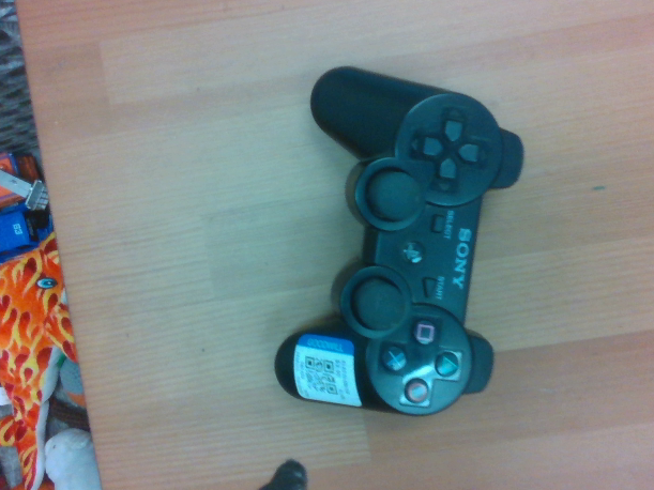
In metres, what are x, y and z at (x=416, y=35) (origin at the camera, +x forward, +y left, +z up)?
(0.285, -0.039, 0.091)

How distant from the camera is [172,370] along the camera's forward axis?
0.288 metres

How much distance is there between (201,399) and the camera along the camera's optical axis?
0.288 m

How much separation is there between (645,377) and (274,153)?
0.190 m

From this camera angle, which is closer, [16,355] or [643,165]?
[643,165]

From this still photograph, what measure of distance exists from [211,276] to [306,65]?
0.102 m

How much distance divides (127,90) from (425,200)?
0.460ft

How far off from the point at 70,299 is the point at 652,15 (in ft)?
0.930

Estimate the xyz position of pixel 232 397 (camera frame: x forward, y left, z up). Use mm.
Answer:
(288, 42, -68)

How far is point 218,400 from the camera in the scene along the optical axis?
0.288 m

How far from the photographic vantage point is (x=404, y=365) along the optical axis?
0.816 ft

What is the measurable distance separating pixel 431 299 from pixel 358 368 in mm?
40

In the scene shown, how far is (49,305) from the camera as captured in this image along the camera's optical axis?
2.178ft

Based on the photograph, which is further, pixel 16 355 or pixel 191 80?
pixel 16 355

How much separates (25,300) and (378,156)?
1.753ft

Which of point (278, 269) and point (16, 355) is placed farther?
point (16, 355)

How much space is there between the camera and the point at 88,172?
0.942ft

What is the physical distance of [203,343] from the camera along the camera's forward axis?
0.288 meters

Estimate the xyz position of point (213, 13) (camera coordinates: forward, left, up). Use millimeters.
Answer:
(285, 49, 101)

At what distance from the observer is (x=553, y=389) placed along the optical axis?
0.287 m

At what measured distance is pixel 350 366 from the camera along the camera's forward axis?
253mm
